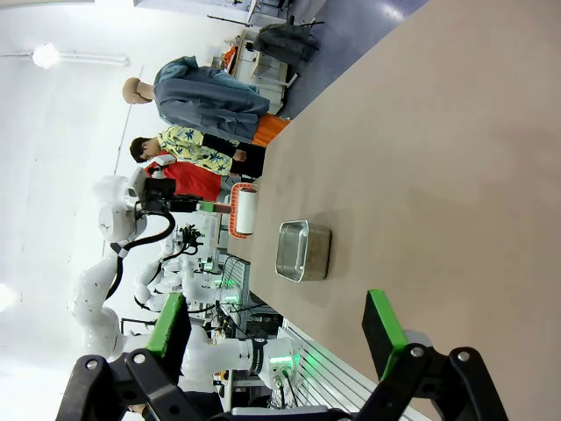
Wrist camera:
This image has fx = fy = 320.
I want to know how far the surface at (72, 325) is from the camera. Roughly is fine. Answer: 3.78m from the camera.
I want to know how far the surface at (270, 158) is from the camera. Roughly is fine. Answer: 1.21m from the camera.
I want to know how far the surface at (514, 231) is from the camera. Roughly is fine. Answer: 0.25m from the camera.
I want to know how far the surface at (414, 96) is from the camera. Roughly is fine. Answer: 0.43m from the camera.
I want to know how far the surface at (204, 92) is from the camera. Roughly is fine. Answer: 1.86m from the camera.
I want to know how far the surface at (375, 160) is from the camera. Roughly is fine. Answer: 0.52m from the camera.
